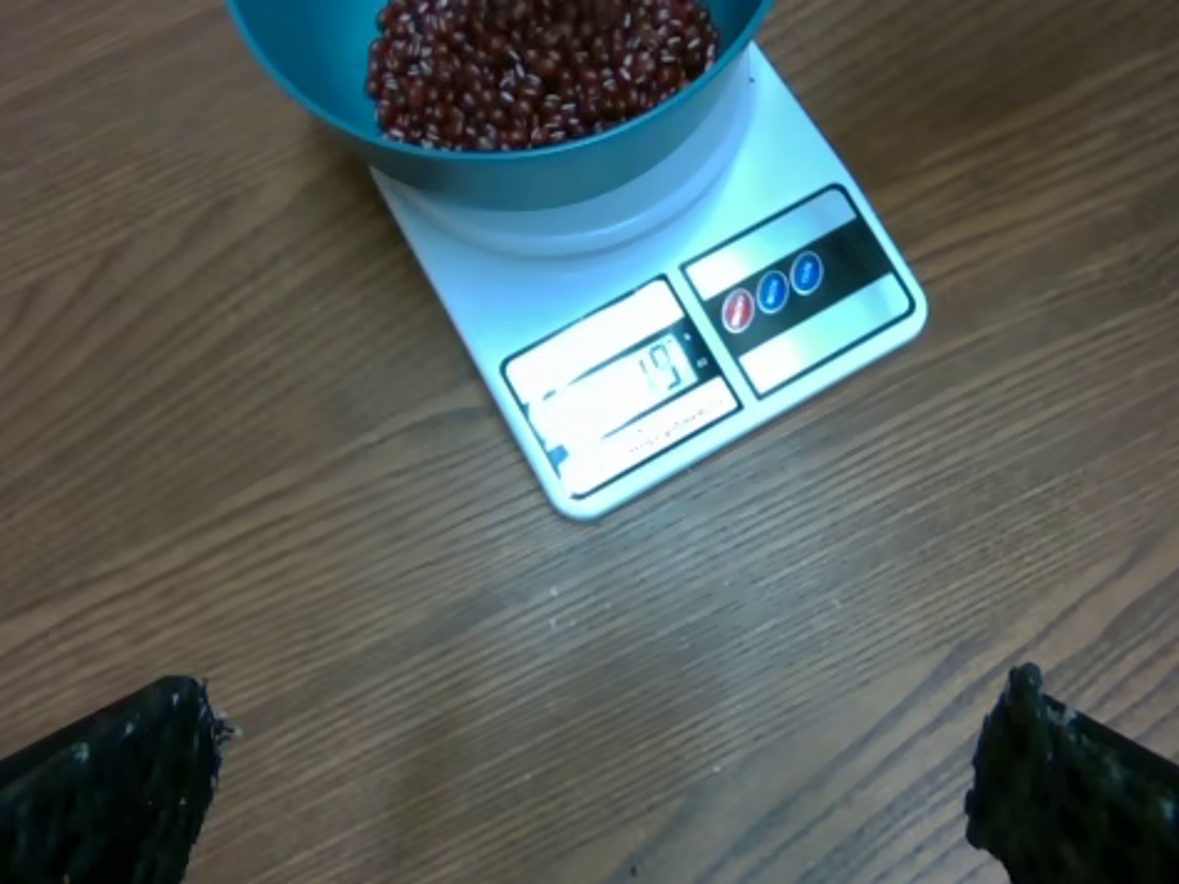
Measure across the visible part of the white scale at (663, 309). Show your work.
Actual size ≈ 15.0 cm
Opposite edges: (472, 353), (834, 156)
Size in the image = sqrt((834 - 472)^2 + (353 - 156)^2) = 412 px
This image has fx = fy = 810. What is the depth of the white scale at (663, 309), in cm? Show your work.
Depth = focal length * actual size / size in the image = 810 * 15.0 / 412 = 29.5 cm
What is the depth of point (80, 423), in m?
0.305
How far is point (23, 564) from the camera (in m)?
0.293
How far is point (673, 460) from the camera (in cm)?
27.7
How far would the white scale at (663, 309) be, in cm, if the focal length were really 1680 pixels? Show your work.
Depth = focal length * actual size / size in the image = 1680 * 15.0 / 412 = 61.2 cm
